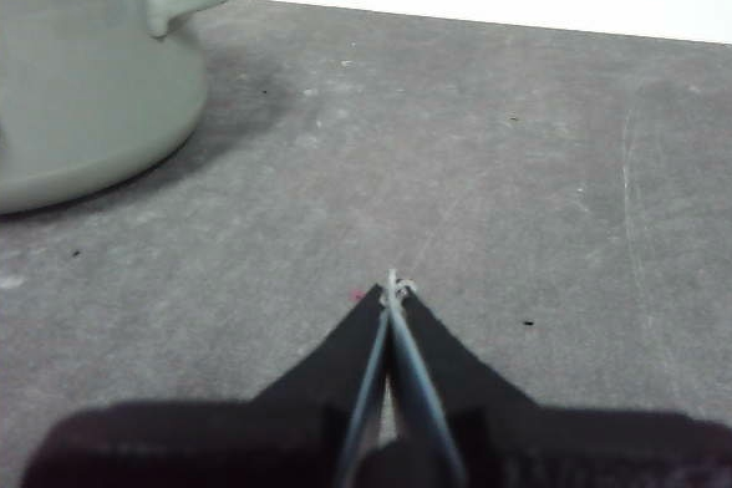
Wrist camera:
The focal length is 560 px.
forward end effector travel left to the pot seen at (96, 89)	19.1 cm
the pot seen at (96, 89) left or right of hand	left
